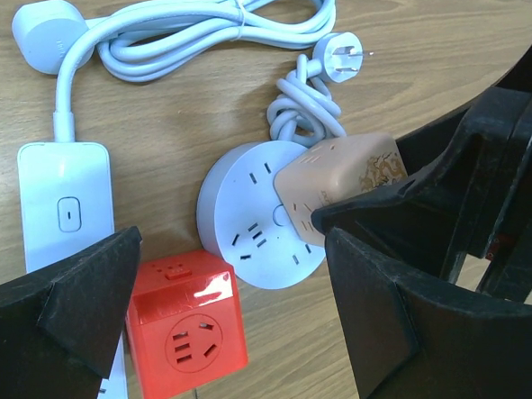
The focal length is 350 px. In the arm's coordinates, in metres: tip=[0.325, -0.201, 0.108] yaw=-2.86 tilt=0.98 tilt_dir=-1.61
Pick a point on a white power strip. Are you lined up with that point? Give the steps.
White power strip: at (66, 205)
Where the gripper would land if lowered vertically: (176, 224)
Error right in the picture: about -0.066 m
Error up in the picture: about 0.013 m
Picture right, in the arm's axes = (cos(yaw), sin(yaw)) = (cos(-2.86), sin(-2.86)) = (-0.961, -0.278)
Picture up, in the arm's axes = (-sin(yaw), cos(yaw)) = (0.278, -0.961)
Move = error right * picture right + error up * picture up = -0.066 * (-0.961, -0.278) + 0.013 * (0.278, -0.961) = (0.067, 0.006) m
Goal = tip + move = (0.325, -0.201) + (0.067, 0.006) = (0.392, -0.195) m
Distance to move = sqrt(0.067^2 + 0.006^2) = 0.067 m
Lined up (within 0.02 m)? 0.067 >= 0.02, so no
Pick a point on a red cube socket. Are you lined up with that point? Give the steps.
Red cube socket: at (188, 336)
Where the gripper would land if lowered vertically: (176, 224)
Error right in the picture: about -0.009 m (as if seen from straight overhead; perspective puts the point's pixel right of the landing spot)
Error up in the picture: about -0.055 m
Picture right, in the arm's axes = (cos(yaw), sin(yaw)) = (cos(-2.86), sin(-2.86)) = (-0.961, -0.278)
Picture up, in the arm's axes = (-sin(yaw), cos(yaw)) = (0.278, -0.961)
Move = error right * picture right + error up * picture up = -0.009 * (-0.961, -0.278) + (-0.055) * (0.278, -0.961) = (-0.007, 0.055) m
Goal = tip + move = (0.325, -0.201) + (-0.007, 0.055) = (0.318, -0.146) m
Distance to move = sqrt((-0.007)^2 + 0.055^2) = 0.055 m
Lined up (within 0.02 m)? 0.055 >= 0.02, so no
